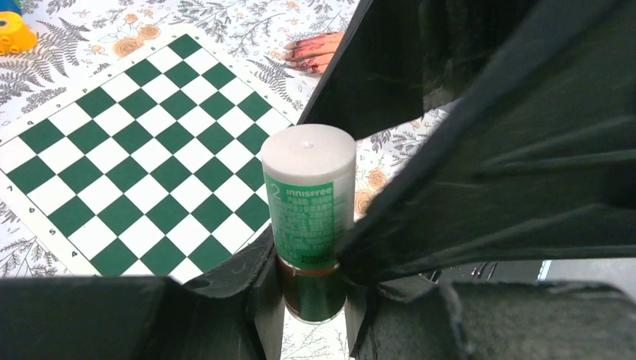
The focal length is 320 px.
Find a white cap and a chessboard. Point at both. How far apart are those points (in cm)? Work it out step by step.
White cap: pixel (307, 154), depth ≈ 7.5 cm
Chessboard: pixel (150, 142), depth ≈ 41.7 cm
Offset across the image ≈ 22.2 cm
Depth offset = 41.7 − 7.5 = 34.2 cm
Distance = √(offset across the image² + depth offset²) = √(22.2² + 34.2²) = 40.8 cm
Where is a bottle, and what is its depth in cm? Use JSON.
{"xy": [309, 225], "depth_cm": 7.9}
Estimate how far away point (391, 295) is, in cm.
6.5
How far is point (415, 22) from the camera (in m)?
0.107
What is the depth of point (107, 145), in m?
0.406
